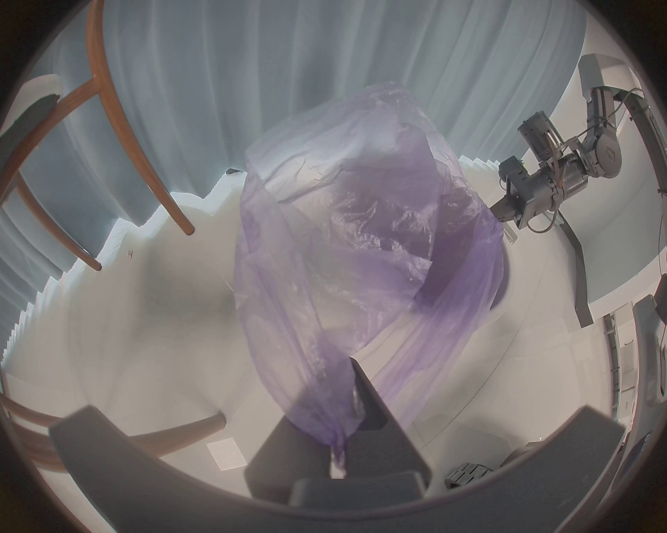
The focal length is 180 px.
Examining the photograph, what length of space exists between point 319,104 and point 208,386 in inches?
26.65

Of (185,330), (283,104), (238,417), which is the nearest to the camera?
(238,417)

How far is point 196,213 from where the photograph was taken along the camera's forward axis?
1.340 ft

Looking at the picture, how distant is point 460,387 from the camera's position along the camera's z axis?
0.914 feet

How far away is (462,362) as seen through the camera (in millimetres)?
307

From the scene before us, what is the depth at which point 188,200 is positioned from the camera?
422mm

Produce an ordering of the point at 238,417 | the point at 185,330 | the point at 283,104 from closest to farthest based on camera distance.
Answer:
the point at 238,417, the point at 185,330, the point at 283,104

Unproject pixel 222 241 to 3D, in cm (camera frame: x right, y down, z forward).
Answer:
(-26.3, -6.0, 38.0)

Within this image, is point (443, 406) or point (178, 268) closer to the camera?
point (443, 406)

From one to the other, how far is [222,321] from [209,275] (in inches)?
4.30

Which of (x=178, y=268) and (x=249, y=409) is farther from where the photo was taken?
(x=178, y=268)

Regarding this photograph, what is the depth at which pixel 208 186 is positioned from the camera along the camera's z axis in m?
0.391

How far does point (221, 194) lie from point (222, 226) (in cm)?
13.0

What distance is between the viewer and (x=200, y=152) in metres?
0.319

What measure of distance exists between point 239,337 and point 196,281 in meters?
0.161

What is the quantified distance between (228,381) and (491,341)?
58.3 cm

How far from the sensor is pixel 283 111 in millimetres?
370

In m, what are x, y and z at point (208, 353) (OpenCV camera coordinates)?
(-0.228, 0.158, 0.268)

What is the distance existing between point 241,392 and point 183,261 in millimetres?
313

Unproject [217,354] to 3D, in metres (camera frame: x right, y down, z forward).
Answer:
(-0.209, 0.157, 0.270)

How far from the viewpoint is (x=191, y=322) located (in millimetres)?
288

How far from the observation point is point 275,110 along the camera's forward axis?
340 millimetres

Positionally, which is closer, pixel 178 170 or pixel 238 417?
pixel 238 417
